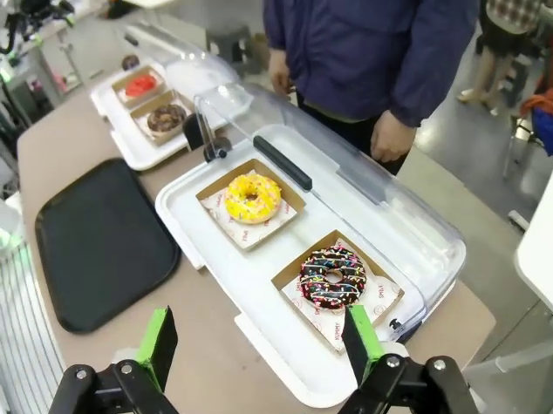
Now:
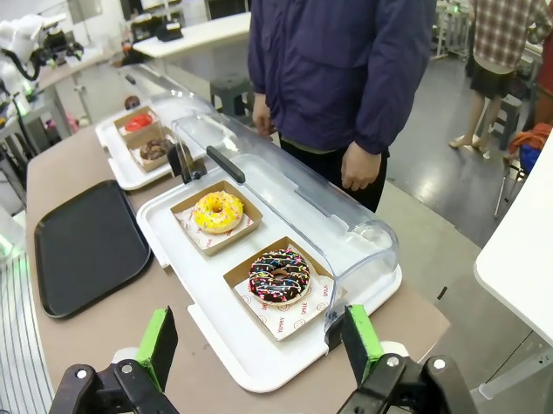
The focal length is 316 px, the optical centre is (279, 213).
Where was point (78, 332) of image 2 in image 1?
[107, 349]
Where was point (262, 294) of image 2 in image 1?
[318, 301]
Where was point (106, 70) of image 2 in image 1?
[92, 22]
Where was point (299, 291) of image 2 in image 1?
[357, 296]
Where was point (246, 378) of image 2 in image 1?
[307, 394]
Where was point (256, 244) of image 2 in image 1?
[299, 236]
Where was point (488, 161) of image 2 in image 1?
[496, 118]
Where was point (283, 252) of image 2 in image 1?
[336, 250]
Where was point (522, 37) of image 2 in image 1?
[538, 0]
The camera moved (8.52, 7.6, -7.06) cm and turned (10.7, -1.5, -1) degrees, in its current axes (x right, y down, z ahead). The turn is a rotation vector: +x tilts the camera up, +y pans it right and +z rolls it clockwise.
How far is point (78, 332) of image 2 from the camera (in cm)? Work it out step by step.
Same point in image 1: (107, 349)
Lens distortion: too large to triangulate
Depth ≈ 44.6 cm
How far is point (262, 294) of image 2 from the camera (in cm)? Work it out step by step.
Same point in image 1: (318, 301)
Lens distortion: small
With the camera's turn undone = (318, 301) rotated by (-10.7, 1.5, 1) degrees = (327, 370)
Parallax in y = 370 - 294 = 76 px
Pixels from centre = 370 - 213 = 157 px
Depth = (focal length · move down - pixels from centre · move ahead) / parallax = (316 · 7.6 - 157 · (-7.06)) / 76 = (2401.6 - (-1108.42)) / 76 = 3510.02 / 76 = 46.2 cm
